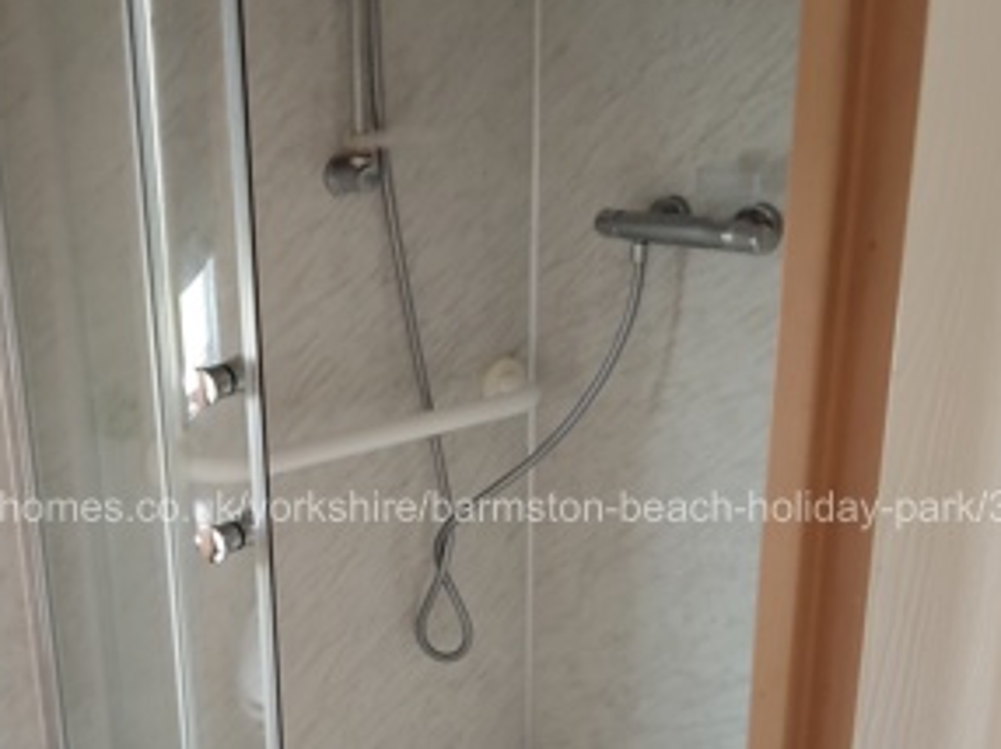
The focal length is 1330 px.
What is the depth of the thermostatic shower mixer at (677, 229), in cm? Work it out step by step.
Opposite edges: (594, 220), (783, 229)
Actual size ~ 25.8 cm
Size in the image = sqrt((783 - 594)**2 + (229 - 220)**2) = 189 px
Distance from the camera = focal length * actual size / size in the image = 1330 * 25.8 / 189 = 181.6 cm
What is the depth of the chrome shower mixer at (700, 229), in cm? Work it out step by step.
Opposite edges: (594, 219), (783, 228)
Actual size ~ 25.8 cm
Size in the image = sqrt((783 - 594)**2 + (228 - 219)**2) = 189 px
Distance from the camera = focal length * actual size / size in the image = 1330 * 25.8 / 189 = 181.6 cm
